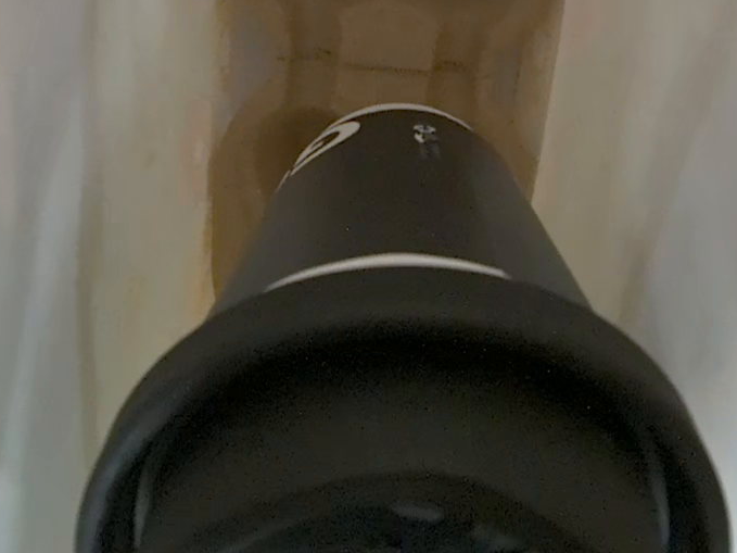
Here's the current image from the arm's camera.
<question>Using depth, how far is point 534,490 from point 477,550? Use millimeters. No need to be exact.</question>
<answer>~8 mm</answer>
<question>How far into the scene is point 716,498, counting from the camera? Use millimeters. No need to be exact.</question>
<answer>It's 90 mm away.</answer>
<question>Depth to point 156,524, please. Use millimeters. No need to be exact.</question>
<answer>82 mm, roughly.</answer>
<question>How far away from the viewer does point 484,450 sit? Use millimeters. No need to be exact.</question>
<answer>It's about 77 mm away.</answer>
<question>What's the range from the camera to point 534,490? Use millimeters. No need to be exact.</question>
<answer>I'd say 76 mm.</answer>
<question>Taking 200 mm as the threshold, is point 188,543 beyond it from the camera?</question>
<answer>no</answer>
<question>What's the camera's distance to point 610,478? Use millimeters. No need to be exact.</question>
<answer>Somewhere near 82 mm.</answer>
